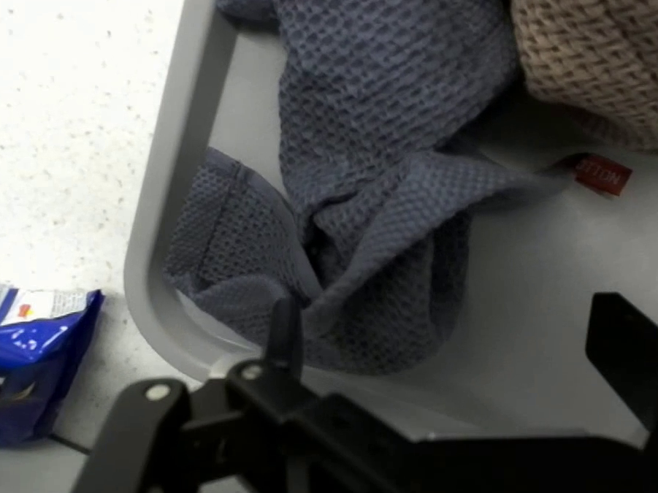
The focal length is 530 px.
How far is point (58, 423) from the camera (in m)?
0.321
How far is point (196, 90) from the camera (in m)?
0.222
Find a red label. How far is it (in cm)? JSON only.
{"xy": [601, 174], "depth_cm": 23.6}
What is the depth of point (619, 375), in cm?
14.3
